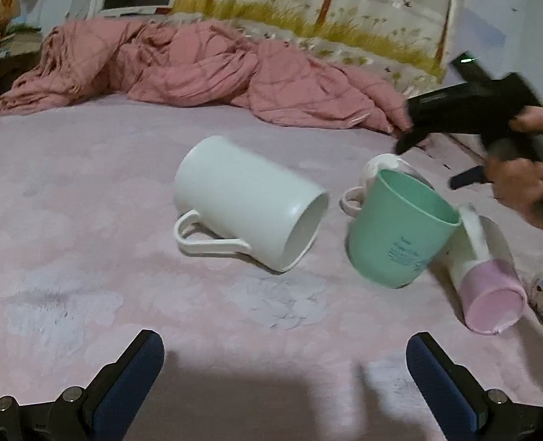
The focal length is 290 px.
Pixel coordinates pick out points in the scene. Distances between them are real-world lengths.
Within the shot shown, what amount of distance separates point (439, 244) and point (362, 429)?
16.6cm

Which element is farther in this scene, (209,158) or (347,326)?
(209,158)

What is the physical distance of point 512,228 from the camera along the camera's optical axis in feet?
1.667

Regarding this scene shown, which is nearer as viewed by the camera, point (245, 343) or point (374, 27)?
point (245, 343)

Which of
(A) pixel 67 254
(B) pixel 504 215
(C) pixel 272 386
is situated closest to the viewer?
(C) pixel 272 386

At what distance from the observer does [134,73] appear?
2.516 ft

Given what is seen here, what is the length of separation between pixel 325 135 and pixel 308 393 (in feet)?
2.328

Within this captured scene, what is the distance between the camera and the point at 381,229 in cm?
22.9

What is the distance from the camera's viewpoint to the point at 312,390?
5.33 inches

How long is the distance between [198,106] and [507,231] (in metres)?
0.865

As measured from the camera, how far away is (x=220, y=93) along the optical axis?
30.84 inches

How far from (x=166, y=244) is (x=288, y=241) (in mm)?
98

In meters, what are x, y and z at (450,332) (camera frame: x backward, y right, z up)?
(-0.192, 0.149, -0.090)

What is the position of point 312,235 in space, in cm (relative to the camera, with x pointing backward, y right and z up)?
(-24.9, 3.5, -1.3)

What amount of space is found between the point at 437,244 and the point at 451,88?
14.0 cm

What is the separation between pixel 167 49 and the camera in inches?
30.17

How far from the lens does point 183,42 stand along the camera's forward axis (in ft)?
2.473

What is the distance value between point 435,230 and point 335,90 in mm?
817

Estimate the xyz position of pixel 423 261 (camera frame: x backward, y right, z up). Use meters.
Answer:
(-0.225, 0.132, -0.033)

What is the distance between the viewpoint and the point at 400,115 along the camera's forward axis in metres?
0.954

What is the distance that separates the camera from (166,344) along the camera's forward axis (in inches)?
5.53

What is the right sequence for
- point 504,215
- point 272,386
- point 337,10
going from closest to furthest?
point 272,386
point 504,215
point 337,10

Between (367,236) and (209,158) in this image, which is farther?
(367,236)
